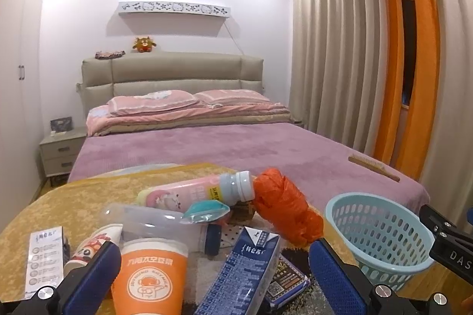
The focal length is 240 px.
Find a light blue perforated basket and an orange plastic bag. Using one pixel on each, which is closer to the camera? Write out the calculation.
Light blue perforated basket: pixel (390, 244), depth: about 45.7 cm
Orange plastic bag: pixel (280, 202), depth: about 29.1 cm
Compare the depths: 29.1 < 45.7
Closer to the camera: orange plastic bag
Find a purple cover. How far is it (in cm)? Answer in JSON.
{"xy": [314, 161], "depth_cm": 115.5}
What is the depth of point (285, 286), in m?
0.230
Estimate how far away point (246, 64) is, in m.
2.350
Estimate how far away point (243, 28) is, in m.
2.315
